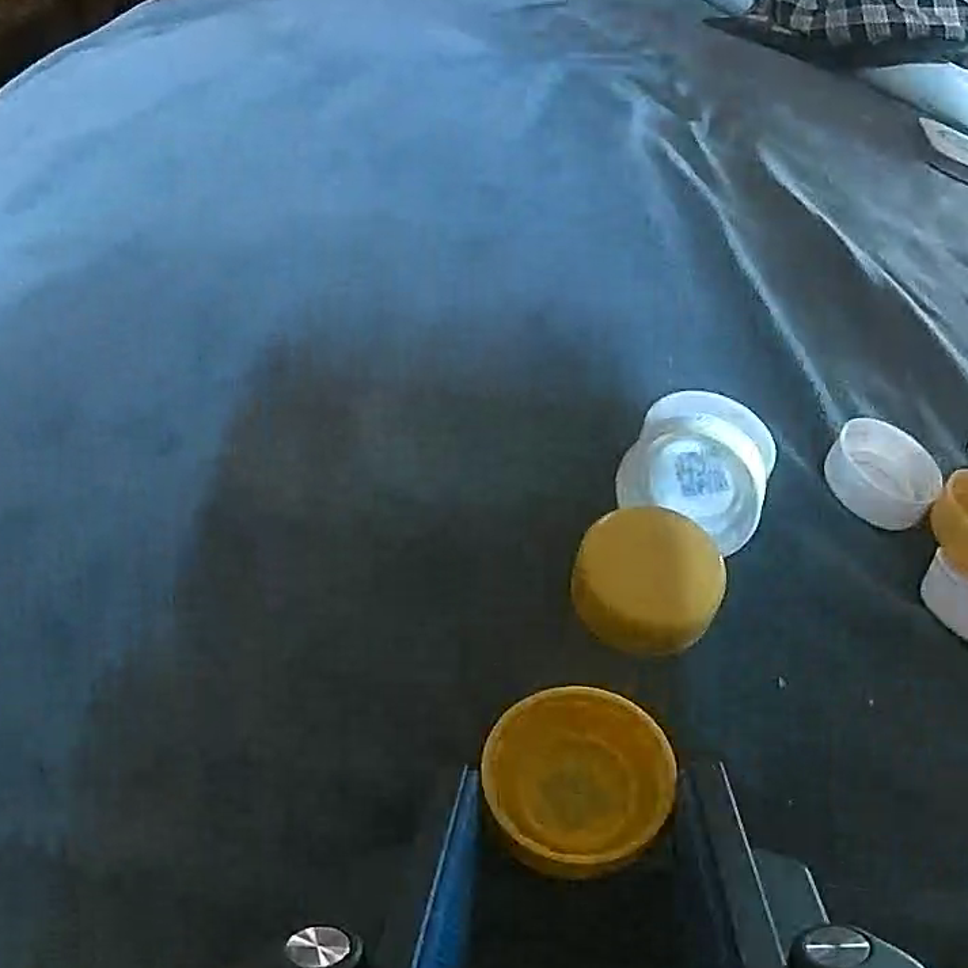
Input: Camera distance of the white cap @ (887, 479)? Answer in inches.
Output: About 7.4 inches
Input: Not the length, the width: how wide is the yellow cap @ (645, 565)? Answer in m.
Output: About 0.028 meters
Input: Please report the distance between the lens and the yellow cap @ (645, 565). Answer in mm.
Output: About 157 millimeters
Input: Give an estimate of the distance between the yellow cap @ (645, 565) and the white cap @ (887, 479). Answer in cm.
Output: About 7.2 centimeters
